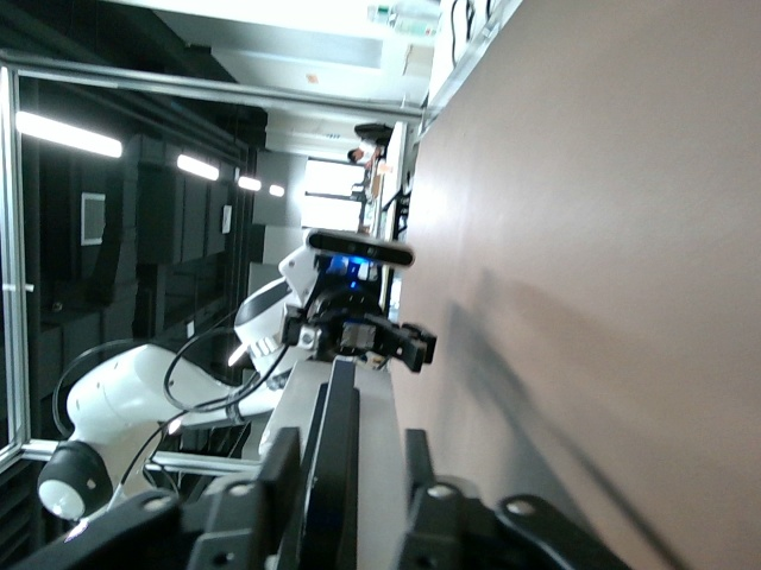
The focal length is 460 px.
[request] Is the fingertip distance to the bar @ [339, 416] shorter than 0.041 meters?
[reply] yes
